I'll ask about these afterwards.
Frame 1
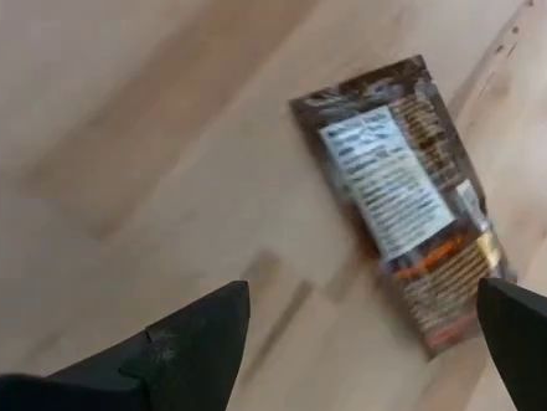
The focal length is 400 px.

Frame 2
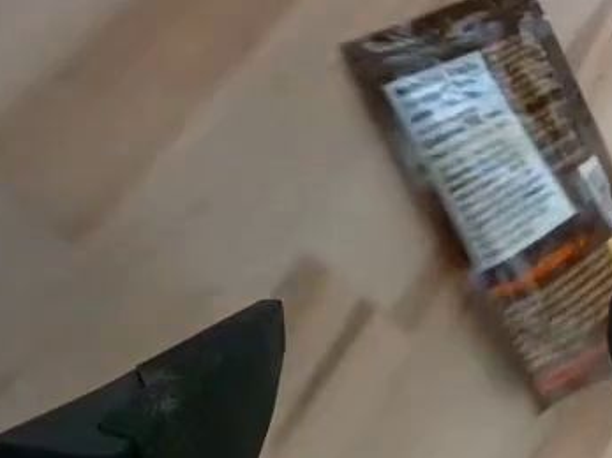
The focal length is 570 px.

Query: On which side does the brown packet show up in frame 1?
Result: Right
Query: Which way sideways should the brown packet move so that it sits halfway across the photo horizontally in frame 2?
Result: Left
